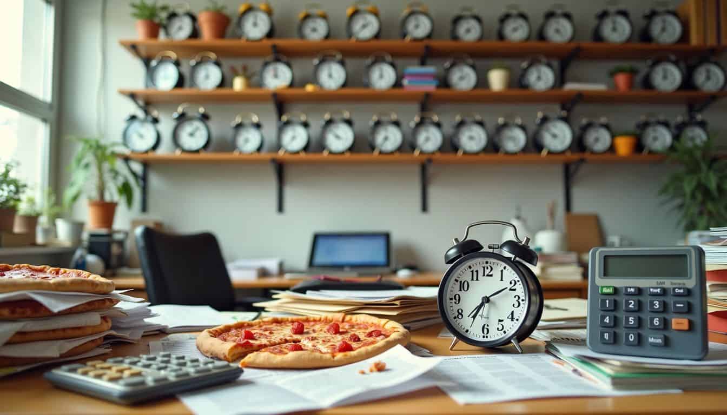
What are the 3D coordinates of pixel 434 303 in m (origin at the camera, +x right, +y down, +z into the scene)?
(0.18, 0.24, 1.31)

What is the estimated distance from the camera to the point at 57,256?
307 cm

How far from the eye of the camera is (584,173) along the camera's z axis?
359cm

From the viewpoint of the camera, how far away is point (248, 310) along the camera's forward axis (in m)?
2.48

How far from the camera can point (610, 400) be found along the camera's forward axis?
721 mm

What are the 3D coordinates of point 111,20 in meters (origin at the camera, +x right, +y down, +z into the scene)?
(-1.68, -1.25, 3.56)

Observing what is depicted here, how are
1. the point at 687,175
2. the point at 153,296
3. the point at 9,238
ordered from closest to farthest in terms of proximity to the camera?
the point at 153,296 < the point at 9,238 < the point at 687,175

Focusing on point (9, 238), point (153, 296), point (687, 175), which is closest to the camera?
point (153, 296)

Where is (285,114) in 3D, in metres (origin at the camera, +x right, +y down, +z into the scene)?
(-0.52, -0.61, 3.51)

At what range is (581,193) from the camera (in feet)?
11.7

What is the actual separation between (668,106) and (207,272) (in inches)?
125

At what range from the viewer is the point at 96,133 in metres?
3.49

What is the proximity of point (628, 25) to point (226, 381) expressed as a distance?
3555 mm

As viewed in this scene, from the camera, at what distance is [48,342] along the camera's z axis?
89 centimetres

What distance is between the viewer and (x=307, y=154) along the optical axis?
3219mm

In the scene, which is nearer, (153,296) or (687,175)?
(153,296)

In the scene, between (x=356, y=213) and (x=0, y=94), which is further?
(x=356, y=213)

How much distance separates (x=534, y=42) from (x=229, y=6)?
1991 millimetres

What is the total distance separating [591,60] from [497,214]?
123cm

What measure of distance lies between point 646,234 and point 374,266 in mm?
1866

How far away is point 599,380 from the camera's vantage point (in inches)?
31.1

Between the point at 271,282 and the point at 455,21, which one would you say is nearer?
the point at 271,282

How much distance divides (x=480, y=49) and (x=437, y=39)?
34cm
